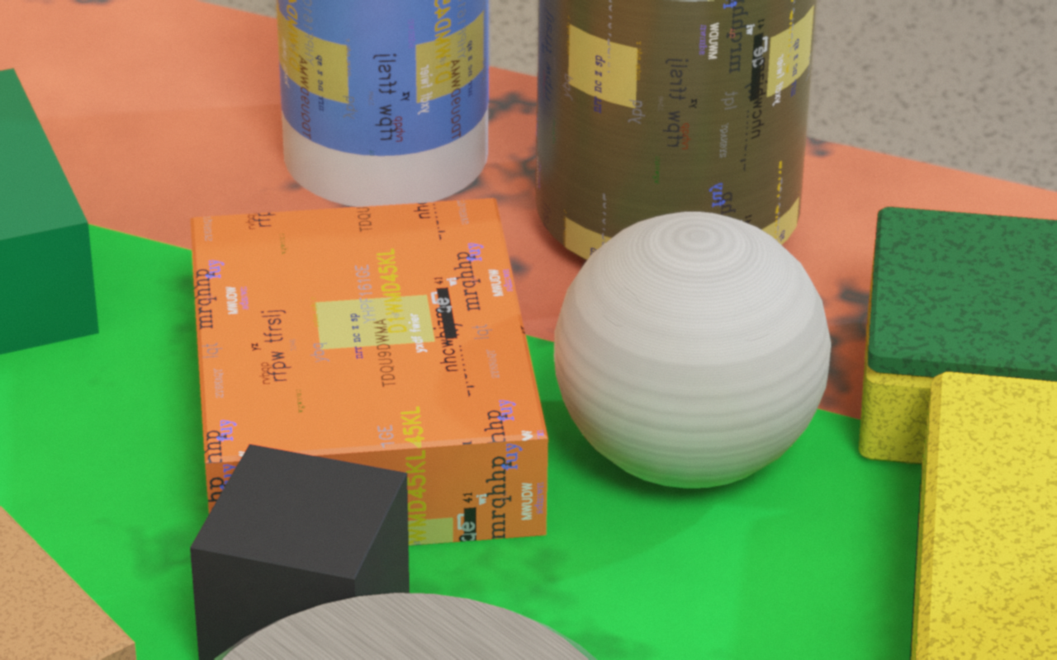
What's the straight distance from the box at x=376, y=356 over to the cube at x=296, y=542?
Answer: 6.7 cm.
From this vantage point, how far off is the box at x=376, y=356?
Answer: 59.6 cm.
How far into the scene is the ball at x=692, y=350, counting from the camera?
Answer: 56.8 cm.
Camera distance of the cube at x=296, y=542?
Answer: 54.1 cm.
Could you check which is nearer to the camera, the spot at pixel x=262, y=87 or the spot at pixel x=863, y=69?
Answer: The spot at pixel x=262, y=87.
The spot at pixel x=13, y=497 is how far from the camera?
Answer: 60.1 cm.
